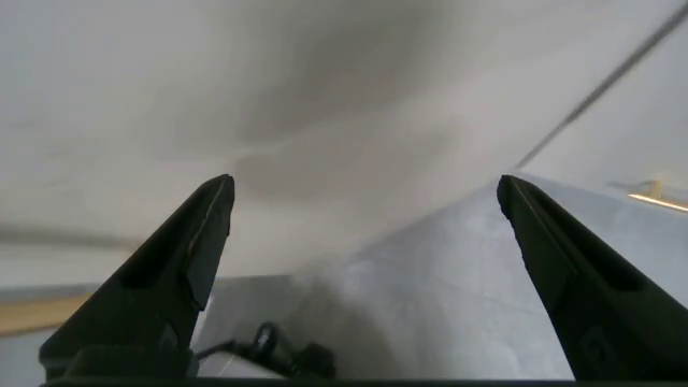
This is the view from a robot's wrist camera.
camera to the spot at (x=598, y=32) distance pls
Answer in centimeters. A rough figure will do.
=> 27 centimeters.
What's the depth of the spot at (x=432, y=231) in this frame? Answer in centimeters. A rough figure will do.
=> 73 centimeters.
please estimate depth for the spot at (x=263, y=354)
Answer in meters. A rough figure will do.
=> 0.54 meters.
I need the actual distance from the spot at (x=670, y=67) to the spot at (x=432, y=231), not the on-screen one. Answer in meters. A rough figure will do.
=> 0.49 meters.
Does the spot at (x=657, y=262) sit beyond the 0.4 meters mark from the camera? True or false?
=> True.
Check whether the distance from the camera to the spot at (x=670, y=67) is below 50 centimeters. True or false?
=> True.
